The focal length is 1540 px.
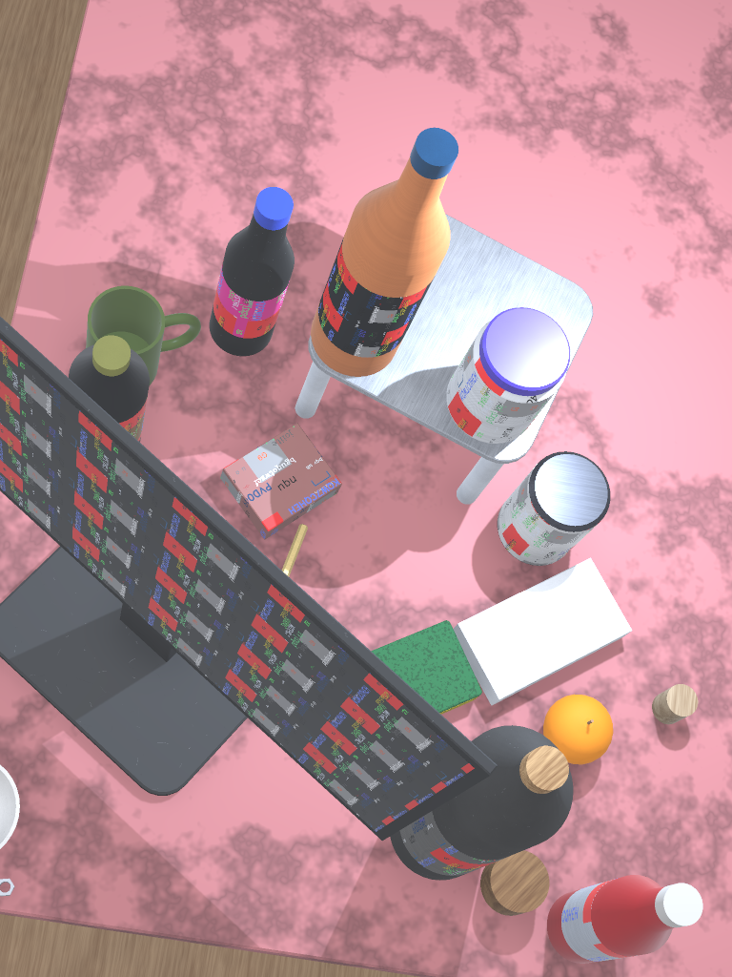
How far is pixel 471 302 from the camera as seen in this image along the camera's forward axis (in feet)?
4.438

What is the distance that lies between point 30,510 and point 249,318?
0.274 metres

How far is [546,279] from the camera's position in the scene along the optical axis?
1.376m

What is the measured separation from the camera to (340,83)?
156.2 cm

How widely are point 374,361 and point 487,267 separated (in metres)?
0.161

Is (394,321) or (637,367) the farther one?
(637,367)

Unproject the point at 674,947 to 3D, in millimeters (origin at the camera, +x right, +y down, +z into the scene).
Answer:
(266, 396, 1332)

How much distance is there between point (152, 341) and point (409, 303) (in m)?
0.316

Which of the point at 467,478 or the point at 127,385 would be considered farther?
the point at 467,478

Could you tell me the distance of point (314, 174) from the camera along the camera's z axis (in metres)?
1.521

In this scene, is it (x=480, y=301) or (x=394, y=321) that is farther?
(x=480, y=301)

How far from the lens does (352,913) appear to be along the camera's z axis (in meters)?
1.289

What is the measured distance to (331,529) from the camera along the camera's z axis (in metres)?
1.400

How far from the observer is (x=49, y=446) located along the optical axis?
105.4cm

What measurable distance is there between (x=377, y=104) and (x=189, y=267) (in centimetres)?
27.4

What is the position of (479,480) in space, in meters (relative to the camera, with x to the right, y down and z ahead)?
(0.102, -0.007, 1.376)

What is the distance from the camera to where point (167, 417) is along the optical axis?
1.405m
